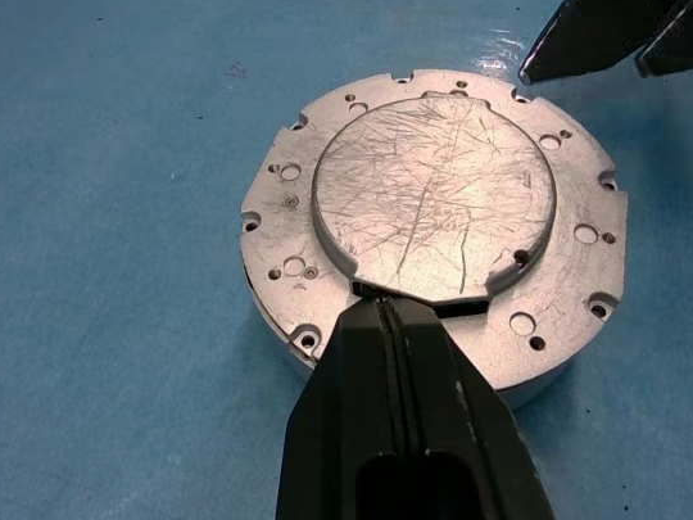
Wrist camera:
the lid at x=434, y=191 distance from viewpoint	112 millimeters
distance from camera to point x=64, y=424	133 millimeters
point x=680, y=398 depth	131 millimeters
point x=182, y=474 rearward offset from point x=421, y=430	64 millimeters
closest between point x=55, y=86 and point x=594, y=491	point x=594, y=491
